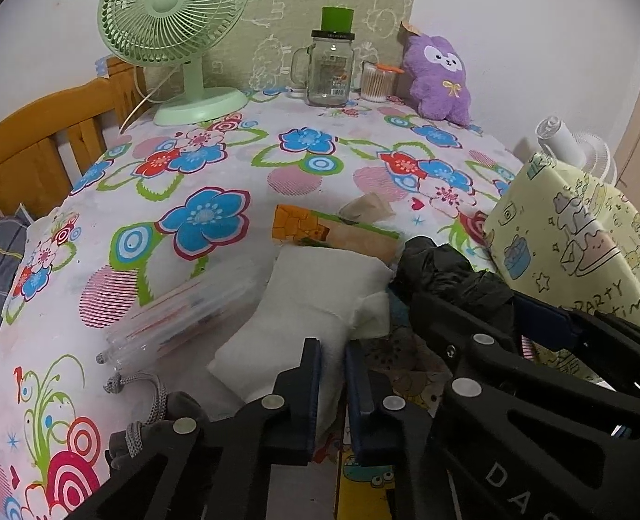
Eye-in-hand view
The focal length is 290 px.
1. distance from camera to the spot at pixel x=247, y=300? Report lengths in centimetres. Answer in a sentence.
The range from the camera to the spot at pixel x=247, y=300 is 17.1 cm.
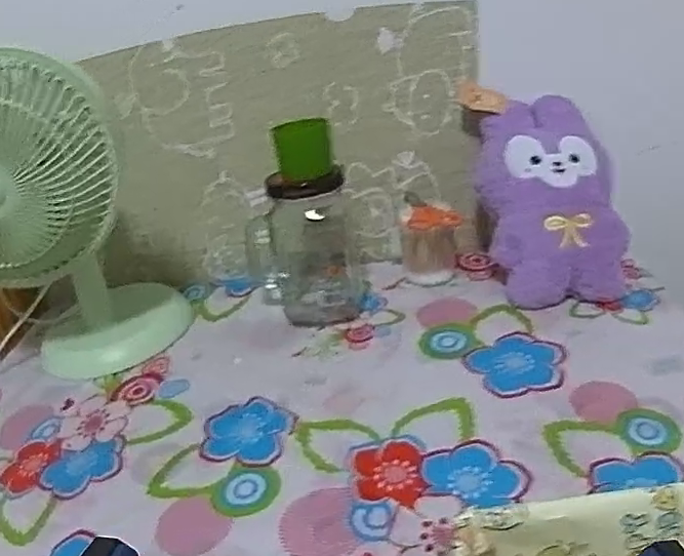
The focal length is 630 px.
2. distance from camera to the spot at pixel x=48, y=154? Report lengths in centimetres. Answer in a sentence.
The range from the camera to the spot at pixel x=48, y=154 is 45.2 cm.
